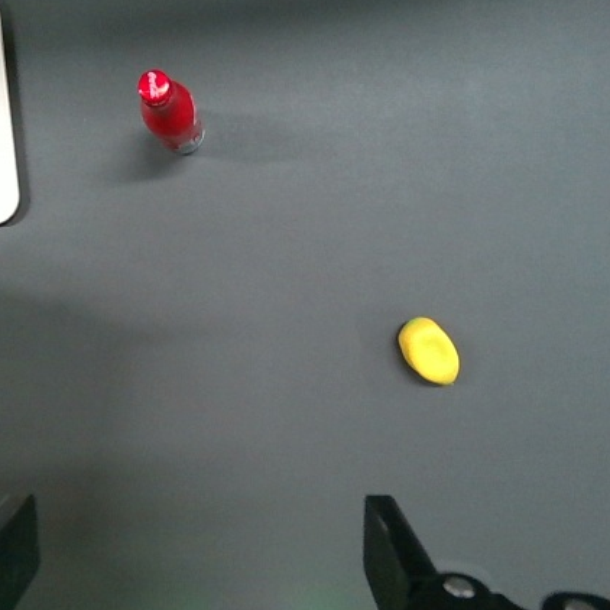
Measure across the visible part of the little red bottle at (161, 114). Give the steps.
Physical size ≈ 5.1 cm
Endpoints: (143, 121), (194, 103)
Apparent size = √((194 - 143)² + (121 - 103)²) = 54 px
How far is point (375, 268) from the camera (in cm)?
66.4
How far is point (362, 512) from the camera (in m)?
0.699
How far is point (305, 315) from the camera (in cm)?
67.2
